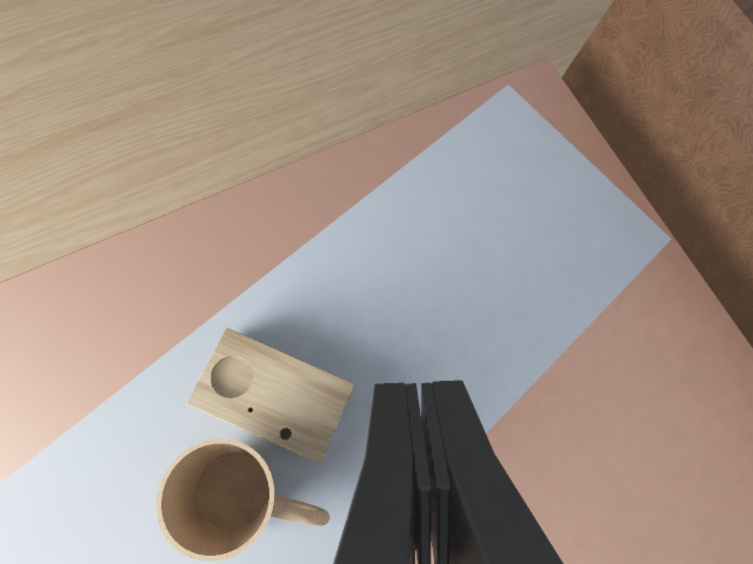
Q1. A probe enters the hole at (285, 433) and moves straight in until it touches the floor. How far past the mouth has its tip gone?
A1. 16 mm

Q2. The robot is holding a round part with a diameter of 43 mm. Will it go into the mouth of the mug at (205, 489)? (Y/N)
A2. Y

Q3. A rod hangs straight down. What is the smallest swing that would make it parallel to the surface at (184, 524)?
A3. 4 deg

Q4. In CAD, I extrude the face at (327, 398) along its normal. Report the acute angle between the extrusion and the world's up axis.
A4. 0 deg

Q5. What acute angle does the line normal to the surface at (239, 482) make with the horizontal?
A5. 90 deg

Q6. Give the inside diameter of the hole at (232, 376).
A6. 34 mm

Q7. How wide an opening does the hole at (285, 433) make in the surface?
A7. 9 mm

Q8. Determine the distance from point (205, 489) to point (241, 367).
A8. 101 mm

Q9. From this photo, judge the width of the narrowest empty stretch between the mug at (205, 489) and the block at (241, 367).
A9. 11 mm

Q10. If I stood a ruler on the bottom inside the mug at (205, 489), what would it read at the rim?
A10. 88 mm

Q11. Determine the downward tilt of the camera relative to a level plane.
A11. 71 deg

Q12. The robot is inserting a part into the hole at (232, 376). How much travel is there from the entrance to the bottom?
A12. 5 mm

